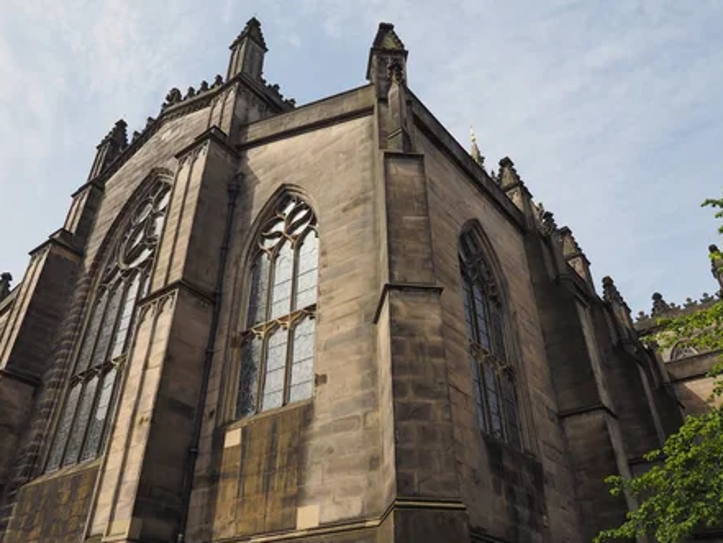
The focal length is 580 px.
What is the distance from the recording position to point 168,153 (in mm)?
15236

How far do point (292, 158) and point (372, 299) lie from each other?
14.0 feet

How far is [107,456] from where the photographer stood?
874cm

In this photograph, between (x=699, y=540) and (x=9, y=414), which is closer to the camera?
(x=9, y=414)

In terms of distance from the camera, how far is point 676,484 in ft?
27.8

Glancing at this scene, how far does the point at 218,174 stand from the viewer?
12.0 metres

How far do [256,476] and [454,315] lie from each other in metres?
3.89

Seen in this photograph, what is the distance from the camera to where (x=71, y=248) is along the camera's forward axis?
15.6m

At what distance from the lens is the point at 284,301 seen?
1013 cm

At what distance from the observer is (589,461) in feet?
35.3

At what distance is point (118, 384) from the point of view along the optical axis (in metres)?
11.5

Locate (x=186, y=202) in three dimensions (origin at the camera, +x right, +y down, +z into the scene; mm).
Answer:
(-3539, -1393, 11514)

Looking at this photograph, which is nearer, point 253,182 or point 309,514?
point 309,514

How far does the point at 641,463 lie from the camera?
13358mm

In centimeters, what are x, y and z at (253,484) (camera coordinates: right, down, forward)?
(-154, 302, 820)

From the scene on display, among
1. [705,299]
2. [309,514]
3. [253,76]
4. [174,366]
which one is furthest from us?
[705,299]

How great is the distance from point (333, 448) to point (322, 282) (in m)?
2.79

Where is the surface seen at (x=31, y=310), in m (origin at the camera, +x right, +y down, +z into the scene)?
(-8.17, 0.97, 14.10)

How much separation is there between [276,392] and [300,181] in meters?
4.20

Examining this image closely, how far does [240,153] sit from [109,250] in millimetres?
5160

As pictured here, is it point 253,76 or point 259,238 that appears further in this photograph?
point 253,76

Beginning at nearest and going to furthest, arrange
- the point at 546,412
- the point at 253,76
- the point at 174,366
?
1. the point at 174,366
2. the point at 546,412
3. the point at 253,76

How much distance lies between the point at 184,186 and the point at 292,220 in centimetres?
271
